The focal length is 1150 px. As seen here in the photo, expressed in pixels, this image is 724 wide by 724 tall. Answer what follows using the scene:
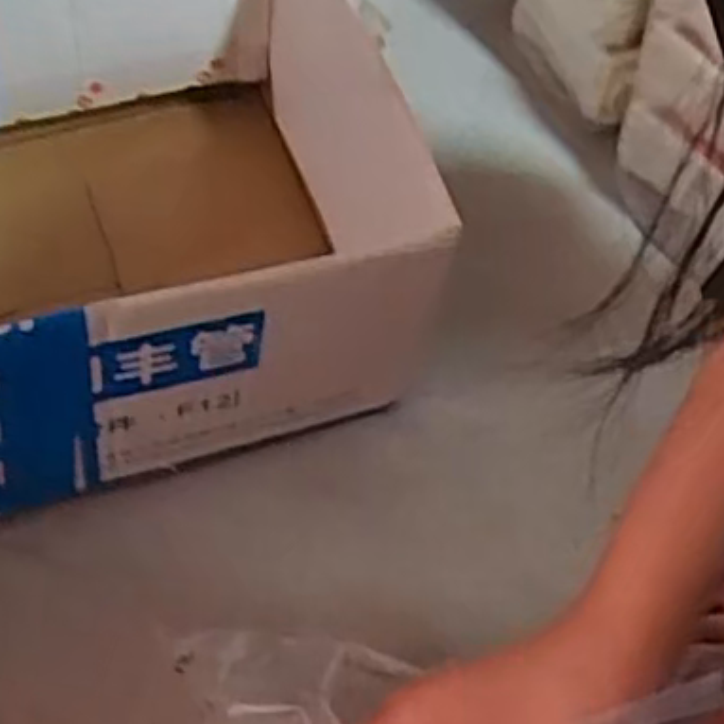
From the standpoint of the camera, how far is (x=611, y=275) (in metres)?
0.577

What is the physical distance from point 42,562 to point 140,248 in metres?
0.176

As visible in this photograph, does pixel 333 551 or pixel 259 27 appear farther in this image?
pixel 259 27

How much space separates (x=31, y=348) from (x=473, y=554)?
21.9 cm

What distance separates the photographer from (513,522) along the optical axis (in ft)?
1.678

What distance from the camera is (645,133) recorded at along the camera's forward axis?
23.47 inches

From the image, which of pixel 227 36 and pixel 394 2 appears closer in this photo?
pixel 227 36

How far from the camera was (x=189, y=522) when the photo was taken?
1.561 feet

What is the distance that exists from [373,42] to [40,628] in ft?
0.876

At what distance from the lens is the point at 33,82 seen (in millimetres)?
539

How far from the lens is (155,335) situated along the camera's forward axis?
401mm

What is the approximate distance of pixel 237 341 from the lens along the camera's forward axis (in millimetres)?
420

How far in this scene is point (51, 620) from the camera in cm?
44.8

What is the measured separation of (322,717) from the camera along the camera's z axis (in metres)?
0.369

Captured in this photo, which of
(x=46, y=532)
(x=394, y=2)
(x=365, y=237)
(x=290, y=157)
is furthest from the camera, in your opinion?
(x=394, y=2)

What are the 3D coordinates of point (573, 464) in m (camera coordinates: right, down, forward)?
(0.093, 0.046, 0.520)

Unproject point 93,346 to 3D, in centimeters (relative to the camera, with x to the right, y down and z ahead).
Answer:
(-9.3, -0.5, 39.3)

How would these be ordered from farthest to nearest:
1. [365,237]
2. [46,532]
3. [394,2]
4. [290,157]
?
[394,2] → [290,157] → [365,237] → [46,532]

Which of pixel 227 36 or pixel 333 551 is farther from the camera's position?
pixel 227 36

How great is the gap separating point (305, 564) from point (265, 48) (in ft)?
0.825

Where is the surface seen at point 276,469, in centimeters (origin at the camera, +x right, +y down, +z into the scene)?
(-3.7, 4.7, 49.5)
